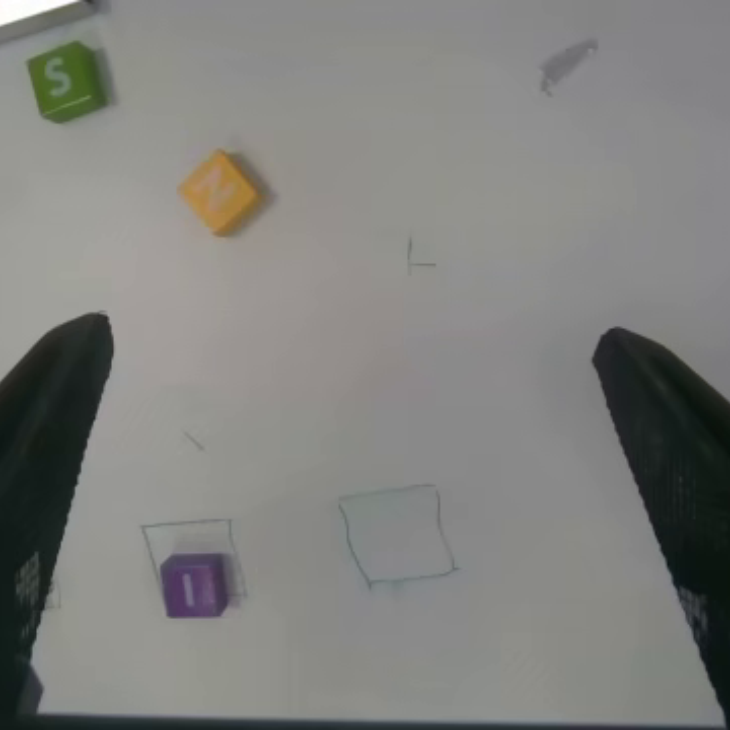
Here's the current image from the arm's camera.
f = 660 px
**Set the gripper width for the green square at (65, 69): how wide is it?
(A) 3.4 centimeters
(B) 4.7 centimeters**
A

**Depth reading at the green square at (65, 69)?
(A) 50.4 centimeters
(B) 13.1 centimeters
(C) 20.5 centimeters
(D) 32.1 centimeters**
D

